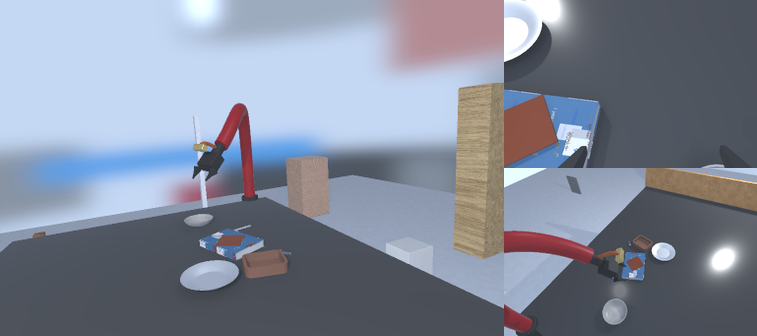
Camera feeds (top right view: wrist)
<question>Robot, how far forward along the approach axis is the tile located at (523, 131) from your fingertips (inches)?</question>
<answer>6 in</answer>
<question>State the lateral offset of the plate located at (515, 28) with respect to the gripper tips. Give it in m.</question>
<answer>left by 0.27 m</answer>
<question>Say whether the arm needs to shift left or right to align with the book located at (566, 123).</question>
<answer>left</answer>
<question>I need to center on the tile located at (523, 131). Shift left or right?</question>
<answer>left</answer>
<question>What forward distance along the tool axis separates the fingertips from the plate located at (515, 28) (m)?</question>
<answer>0.31 m</answer>
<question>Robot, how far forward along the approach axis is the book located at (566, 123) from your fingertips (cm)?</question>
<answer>16 cm</answer>
